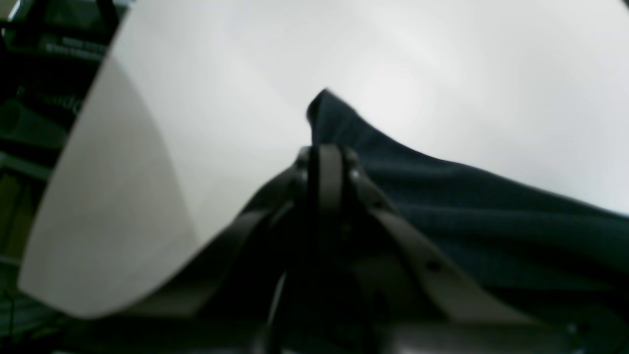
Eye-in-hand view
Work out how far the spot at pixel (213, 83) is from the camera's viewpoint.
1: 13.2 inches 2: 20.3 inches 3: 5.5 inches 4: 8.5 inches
4
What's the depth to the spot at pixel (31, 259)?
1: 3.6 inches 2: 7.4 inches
2
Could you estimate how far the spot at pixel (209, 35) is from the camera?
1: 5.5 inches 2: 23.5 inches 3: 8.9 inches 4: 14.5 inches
3
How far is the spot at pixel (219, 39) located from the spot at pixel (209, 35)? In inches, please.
0.4 inches
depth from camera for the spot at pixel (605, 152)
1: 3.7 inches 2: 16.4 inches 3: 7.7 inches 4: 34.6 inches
3
